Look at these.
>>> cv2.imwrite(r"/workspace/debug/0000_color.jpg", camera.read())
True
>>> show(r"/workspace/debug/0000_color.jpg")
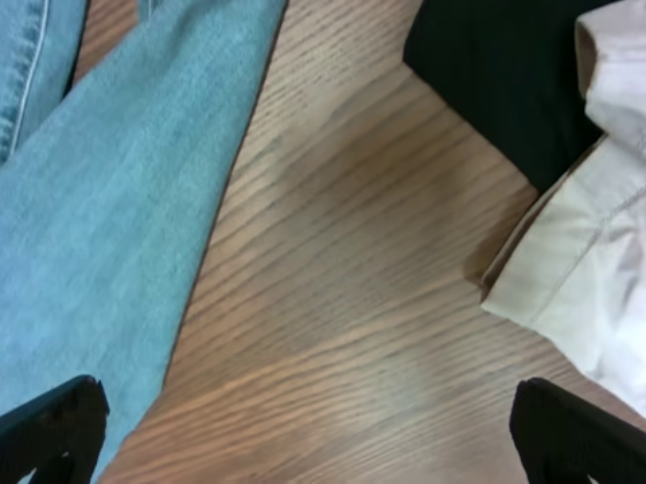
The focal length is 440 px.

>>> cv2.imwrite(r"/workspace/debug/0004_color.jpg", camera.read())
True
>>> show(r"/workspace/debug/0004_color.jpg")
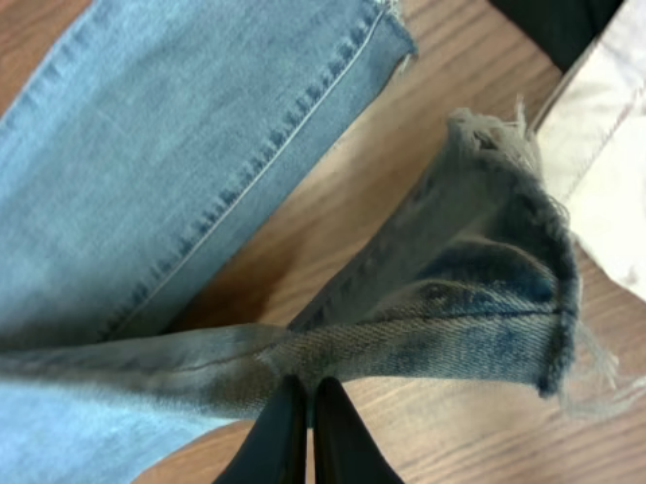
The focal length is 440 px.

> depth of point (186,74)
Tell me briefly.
About 9.4 inches.
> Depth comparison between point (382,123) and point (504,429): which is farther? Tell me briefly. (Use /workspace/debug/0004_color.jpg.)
Point (504,429) is farther.
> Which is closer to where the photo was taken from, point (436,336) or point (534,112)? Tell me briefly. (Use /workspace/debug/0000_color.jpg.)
Point (534,112) is nearer.
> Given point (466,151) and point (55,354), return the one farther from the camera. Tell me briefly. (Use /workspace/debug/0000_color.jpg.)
Point (55,354), I'd say.
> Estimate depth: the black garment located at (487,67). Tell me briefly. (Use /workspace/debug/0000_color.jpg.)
Around 8.4 inches.
